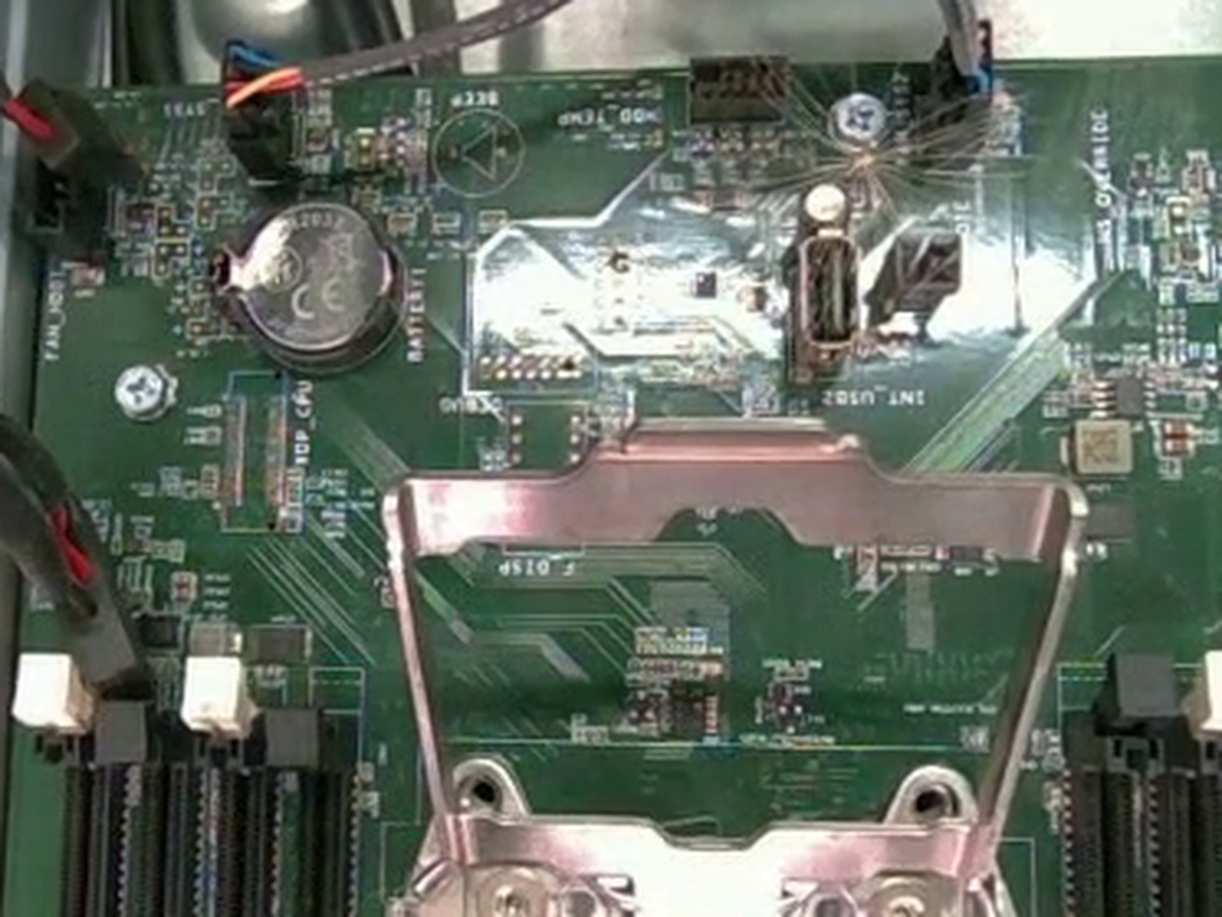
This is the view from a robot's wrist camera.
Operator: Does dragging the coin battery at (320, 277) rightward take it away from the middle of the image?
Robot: No
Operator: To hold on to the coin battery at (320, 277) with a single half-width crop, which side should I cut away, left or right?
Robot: Right
